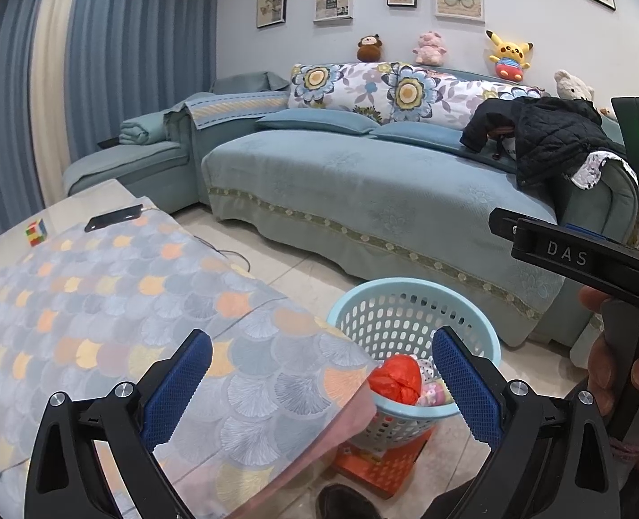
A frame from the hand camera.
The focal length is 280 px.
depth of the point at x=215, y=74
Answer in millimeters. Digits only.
2111

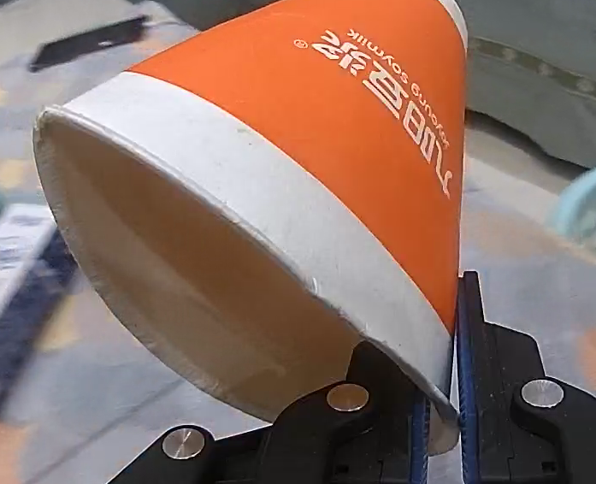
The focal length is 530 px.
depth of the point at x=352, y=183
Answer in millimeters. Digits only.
82

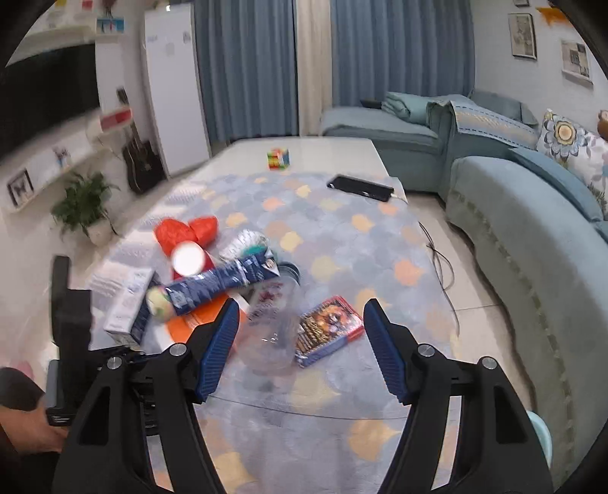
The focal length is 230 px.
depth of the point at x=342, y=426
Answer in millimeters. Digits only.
184

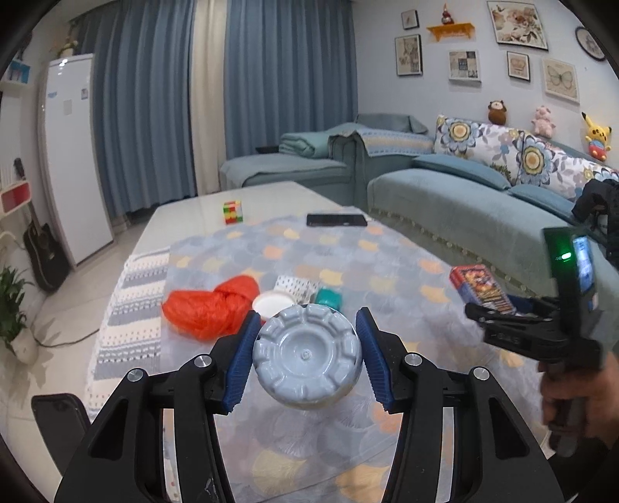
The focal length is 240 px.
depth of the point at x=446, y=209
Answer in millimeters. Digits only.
913

